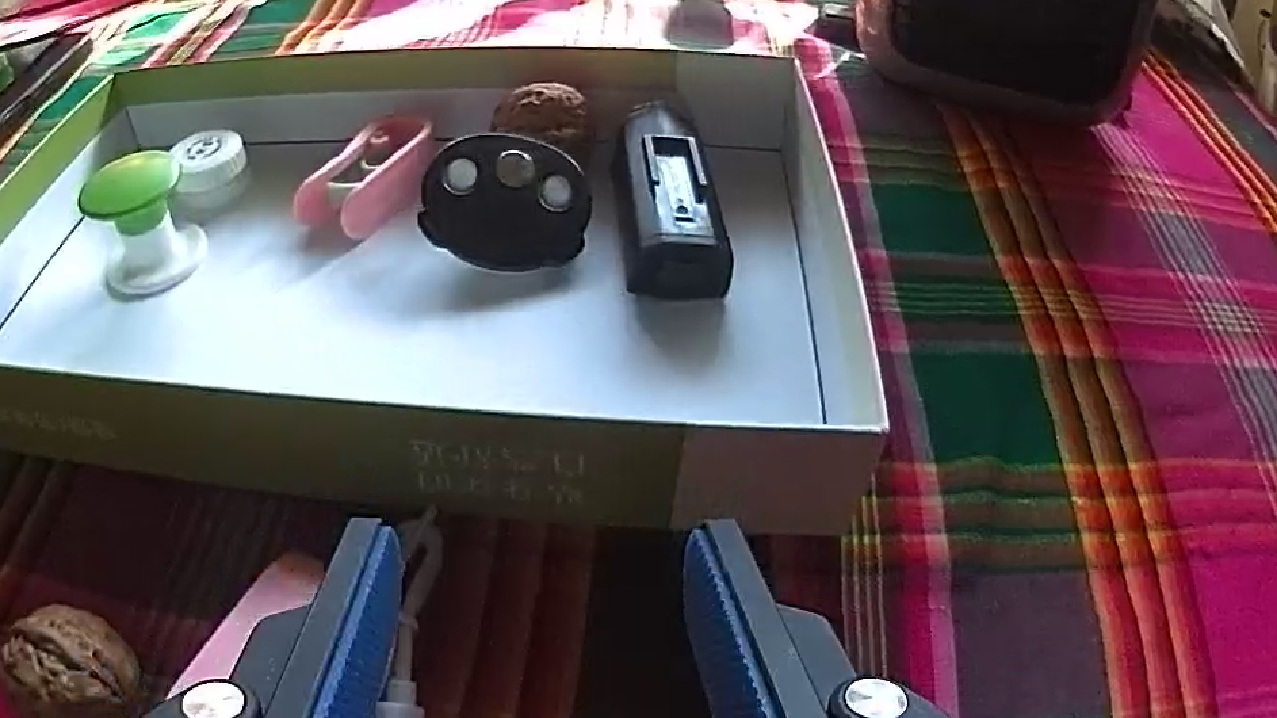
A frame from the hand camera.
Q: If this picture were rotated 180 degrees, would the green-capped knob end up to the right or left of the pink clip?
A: Right.
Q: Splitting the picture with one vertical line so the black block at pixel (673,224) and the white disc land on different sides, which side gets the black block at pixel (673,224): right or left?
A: Right.
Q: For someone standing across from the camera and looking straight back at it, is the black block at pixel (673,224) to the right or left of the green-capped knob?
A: Left.
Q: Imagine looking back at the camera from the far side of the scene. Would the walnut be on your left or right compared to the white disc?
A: Left.
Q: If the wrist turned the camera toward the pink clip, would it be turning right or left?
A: Left.
